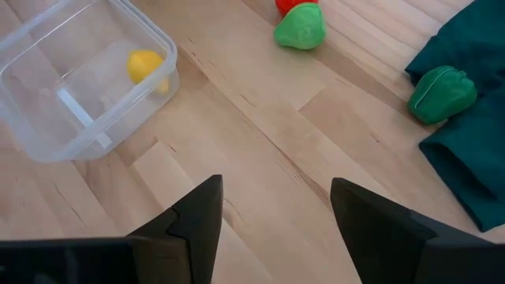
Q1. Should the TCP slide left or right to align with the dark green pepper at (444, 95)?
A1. right

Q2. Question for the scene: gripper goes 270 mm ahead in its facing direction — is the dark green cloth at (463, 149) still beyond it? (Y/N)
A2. N

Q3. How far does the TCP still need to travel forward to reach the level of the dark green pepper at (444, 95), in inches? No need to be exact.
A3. 6

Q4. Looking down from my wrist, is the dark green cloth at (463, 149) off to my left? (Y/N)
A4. N

